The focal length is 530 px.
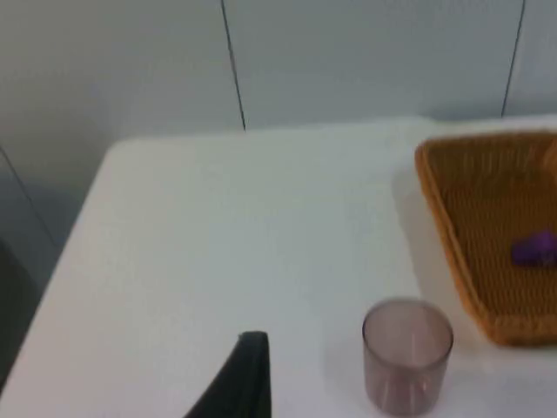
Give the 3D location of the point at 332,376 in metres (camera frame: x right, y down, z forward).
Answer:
(0.046, 0.145, 0.491)

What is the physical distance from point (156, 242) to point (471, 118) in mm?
528

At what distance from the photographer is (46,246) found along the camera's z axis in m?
1.003

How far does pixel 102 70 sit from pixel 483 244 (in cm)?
56.9

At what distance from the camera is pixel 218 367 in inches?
20.08

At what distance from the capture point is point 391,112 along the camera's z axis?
844mm

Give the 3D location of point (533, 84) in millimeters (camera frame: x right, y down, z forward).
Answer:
(379, -203, 812)

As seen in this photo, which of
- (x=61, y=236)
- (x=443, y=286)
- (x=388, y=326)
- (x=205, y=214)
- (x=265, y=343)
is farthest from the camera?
(x=61, y=236)

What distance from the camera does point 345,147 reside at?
0.792 m

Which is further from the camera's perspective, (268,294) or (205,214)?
(205,214)

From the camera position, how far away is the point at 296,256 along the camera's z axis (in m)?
0.617

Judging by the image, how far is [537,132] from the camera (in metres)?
0.664

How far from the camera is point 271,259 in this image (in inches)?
24.32

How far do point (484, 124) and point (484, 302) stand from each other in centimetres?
36.8

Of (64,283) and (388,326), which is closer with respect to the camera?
(388,326)

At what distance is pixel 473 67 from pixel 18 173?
740mm

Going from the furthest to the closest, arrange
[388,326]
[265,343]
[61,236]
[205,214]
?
[61,236], [205,214], [388,326], [265,343]

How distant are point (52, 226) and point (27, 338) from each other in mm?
458

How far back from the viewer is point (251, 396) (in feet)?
0.413

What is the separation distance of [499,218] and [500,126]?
0.228 metres

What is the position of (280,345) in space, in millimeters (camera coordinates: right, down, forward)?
(-1, 124, 522)

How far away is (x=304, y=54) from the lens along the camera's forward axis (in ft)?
2.549

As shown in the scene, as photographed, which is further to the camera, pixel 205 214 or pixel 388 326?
pixel 205 214
